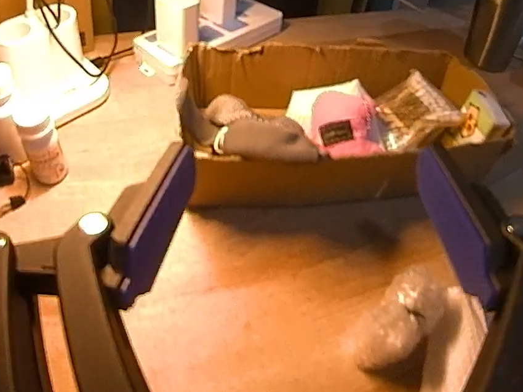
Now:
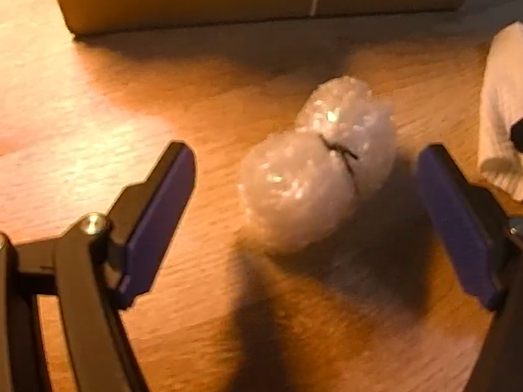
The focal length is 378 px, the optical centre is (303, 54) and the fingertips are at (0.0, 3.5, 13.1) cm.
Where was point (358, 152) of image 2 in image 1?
[427, 315]
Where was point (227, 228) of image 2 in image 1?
[331, 355]
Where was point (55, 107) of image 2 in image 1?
[183, 269]
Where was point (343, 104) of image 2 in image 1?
[419, 287]
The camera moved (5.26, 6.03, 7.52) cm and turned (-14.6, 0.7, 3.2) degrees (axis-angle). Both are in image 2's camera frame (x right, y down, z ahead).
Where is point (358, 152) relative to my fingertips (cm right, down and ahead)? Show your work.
Same point in image 1: (427, 315)
Lens distortion: too large to triangulate
Estimated depth ≈ 12.0 cm
Right of the camera = (x − centre x) × depth ÷ focal length = (358 − 303) × 12.0 ÷ 378 = 1.7 cm
Down from the camera = (y − centre y) × depth ÷ focal length = (152 − 54) × 12.0 ÷ 378 = 3.1 cm
Offset = (right, down, depth) − fingertips = (1.7, 3.1, 12.0) − (0.0, 3.5, 13.1) = (1.7, -0.4, -1.1) cm
Would closing now pinch that exact spot? yes
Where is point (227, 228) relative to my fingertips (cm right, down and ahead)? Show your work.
Same point in image 1: (331, 355)
Lens distortion: too large to triangulate
Estimated depth ≈ 13.2 cm
Right of the camera ≈ -2.9 cm
Down from the camera ≈ 6.7 cm
Offset = (right, down, depth) − fingertips = (-2.9, 6.7, 13.2) − (0.0, 3.5, 13.1) = (-2.9, 3.2, 0.1) cm
Would closing now pinch that exact spot? no
